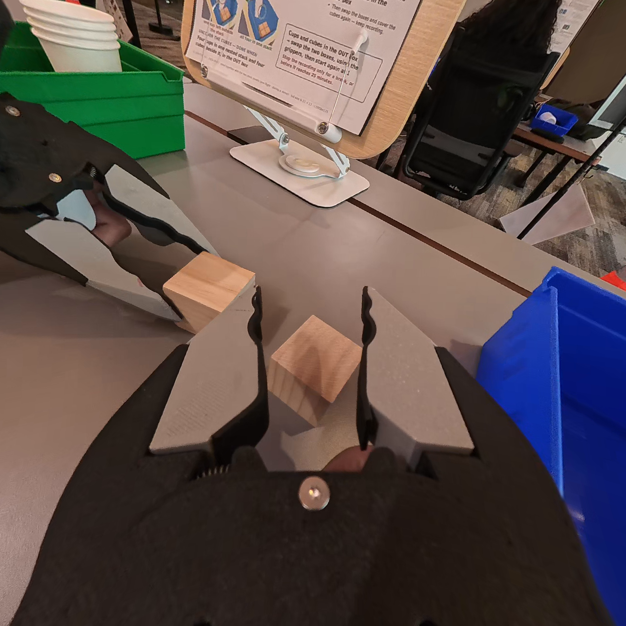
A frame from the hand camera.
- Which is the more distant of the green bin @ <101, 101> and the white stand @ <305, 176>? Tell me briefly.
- The white stand.
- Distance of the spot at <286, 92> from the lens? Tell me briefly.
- Around 31.8 cm.
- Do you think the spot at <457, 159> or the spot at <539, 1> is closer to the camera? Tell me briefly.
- the spot at <539, 1>
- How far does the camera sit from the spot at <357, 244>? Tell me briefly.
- Depth: 36.9 cm.
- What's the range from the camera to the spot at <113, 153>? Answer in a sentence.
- The camera is 19.3 cm from the spot at <113, 153>.
